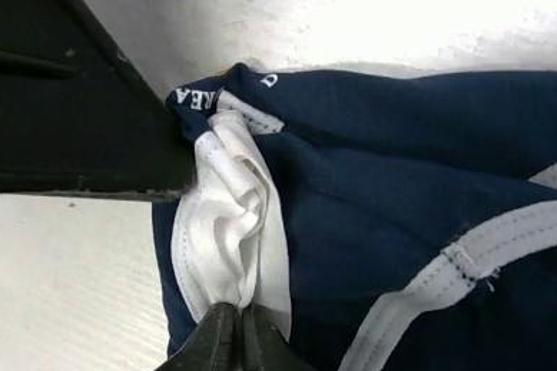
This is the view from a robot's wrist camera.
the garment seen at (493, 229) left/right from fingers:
right: 5.4cm
